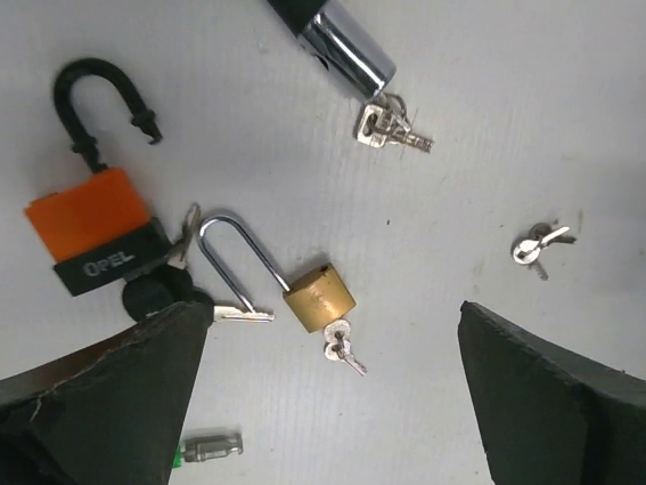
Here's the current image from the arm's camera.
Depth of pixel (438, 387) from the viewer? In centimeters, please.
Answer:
roughly 28.0 cm
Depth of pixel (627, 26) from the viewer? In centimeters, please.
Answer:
roughly 22.3 cm
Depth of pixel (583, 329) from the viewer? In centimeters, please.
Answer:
roughly 28.9 cm
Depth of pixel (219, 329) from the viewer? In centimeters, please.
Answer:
roughly 23.4 cm
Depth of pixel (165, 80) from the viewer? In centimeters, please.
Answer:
roughly 18.9 cm
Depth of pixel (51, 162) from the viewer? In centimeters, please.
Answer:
roughly 19.1 cm
